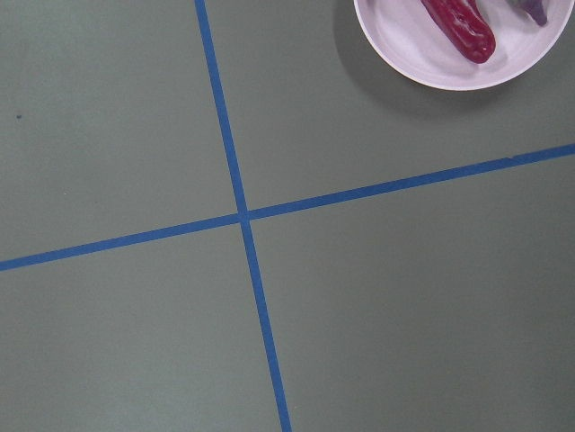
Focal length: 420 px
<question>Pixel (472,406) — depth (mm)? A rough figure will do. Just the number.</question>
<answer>419</answer>
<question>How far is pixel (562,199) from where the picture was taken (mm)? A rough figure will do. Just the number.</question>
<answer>404</answer>
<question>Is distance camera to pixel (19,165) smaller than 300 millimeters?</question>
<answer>no</answer>
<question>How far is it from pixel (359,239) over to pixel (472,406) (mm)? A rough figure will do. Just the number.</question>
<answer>202</answer>
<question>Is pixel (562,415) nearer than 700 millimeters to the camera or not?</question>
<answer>yes</answer>
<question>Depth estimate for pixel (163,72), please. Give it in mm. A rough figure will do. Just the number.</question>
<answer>430</answer>
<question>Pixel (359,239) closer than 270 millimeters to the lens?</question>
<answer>no</answer>
